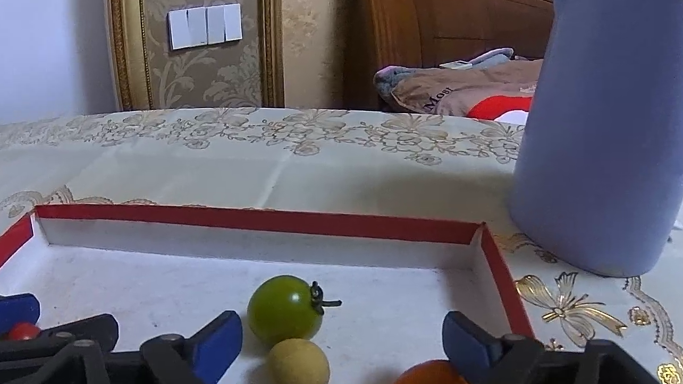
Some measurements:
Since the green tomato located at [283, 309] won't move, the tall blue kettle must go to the left in the image to meet it.
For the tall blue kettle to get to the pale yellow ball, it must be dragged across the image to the left.
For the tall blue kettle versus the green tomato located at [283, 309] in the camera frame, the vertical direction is up.
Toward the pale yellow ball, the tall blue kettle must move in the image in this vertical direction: down.
